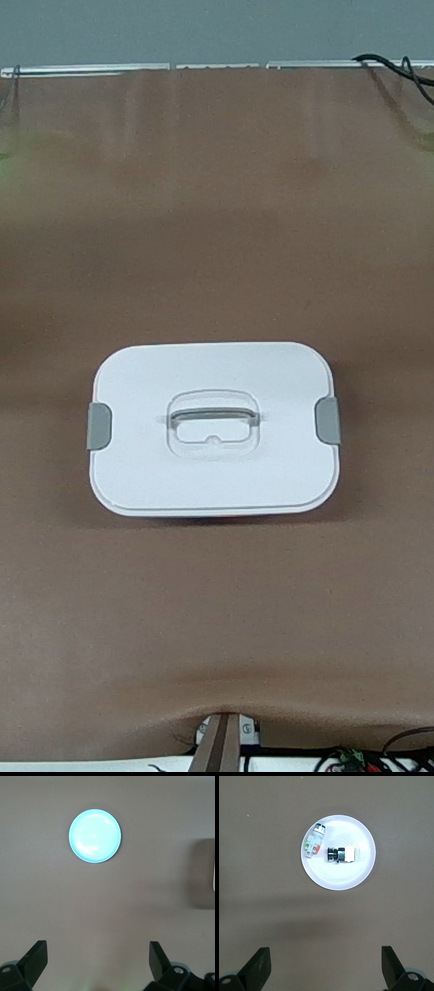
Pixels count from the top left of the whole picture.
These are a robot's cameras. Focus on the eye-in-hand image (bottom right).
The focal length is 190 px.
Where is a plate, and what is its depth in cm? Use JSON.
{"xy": [342, 877], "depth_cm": 48.6}
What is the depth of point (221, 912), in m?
0.495
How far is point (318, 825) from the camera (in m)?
0.449
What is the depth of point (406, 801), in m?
0.470
